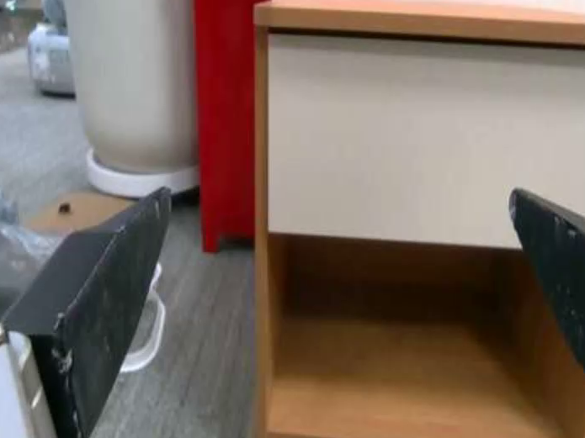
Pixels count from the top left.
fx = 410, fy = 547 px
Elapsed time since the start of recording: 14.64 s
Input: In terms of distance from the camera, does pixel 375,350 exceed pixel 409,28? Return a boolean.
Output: true
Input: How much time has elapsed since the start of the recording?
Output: The elapsed time since the start of the recording is 14.64 seconds.
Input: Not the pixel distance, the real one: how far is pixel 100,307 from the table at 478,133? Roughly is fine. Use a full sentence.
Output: The estimated distance from the table at 478,133 to pixel 100,307 is 35 cm.
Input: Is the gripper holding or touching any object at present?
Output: No, the gripper does not appear to be holding or touching anything.
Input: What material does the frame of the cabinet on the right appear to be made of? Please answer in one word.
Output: Wood
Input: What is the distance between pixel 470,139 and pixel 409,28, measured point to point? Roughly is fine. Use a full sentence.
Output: Going straight from pixel 470,139 to pixel 409,28 covers 10 cm.
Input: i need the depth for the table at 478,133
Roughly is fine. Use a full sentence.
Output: The photo places the table at 478,133 at a depth of 37 cm.
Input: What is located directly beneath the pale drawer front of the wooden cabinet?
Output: An open, empty compartment
